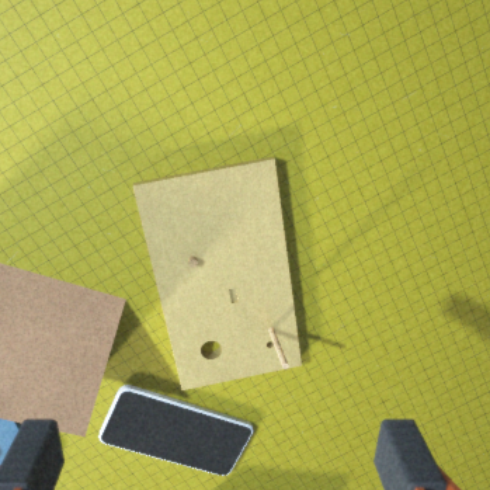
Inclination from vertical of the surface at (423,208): 90 deg
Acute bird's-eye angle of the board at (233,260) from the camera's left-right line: 81 deg
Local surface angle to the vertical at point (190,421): 90 deg
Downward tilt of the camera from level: 69 deg
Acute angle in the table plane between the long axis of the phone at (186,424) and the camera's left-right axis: 26 deg
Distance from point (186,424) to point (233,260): 7.1 inches
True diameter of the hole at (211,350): 0.8 inches
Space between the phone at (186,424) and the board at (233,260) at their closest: 0.7 inches
